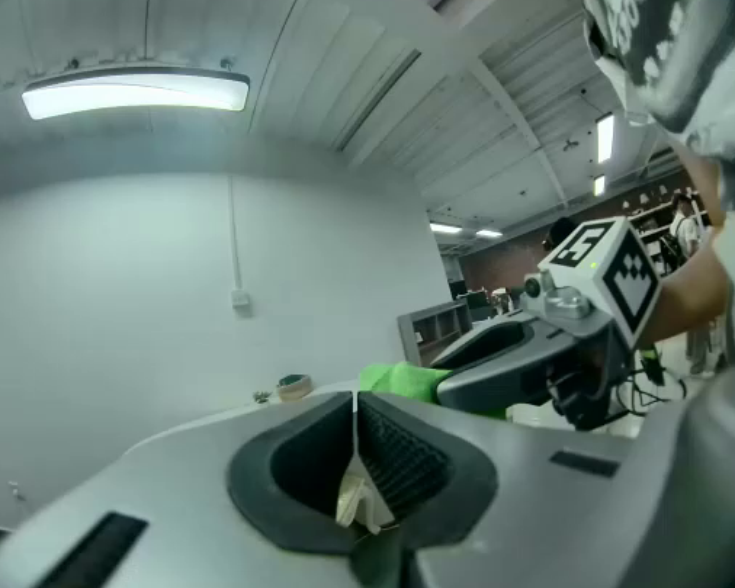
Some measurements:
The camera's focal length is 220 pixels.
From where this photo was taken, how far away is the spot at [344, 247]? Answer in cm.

159.3 cm

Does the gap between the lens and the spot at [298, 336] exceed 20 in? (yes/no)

yes

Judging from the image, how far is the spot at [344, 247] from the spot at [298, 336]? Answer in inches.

28.8 in

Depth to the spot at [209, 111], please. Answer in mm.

995 mm

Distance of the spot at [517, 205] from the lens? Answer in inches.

155.0 in

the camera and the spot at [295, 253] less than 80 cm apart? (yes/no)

no

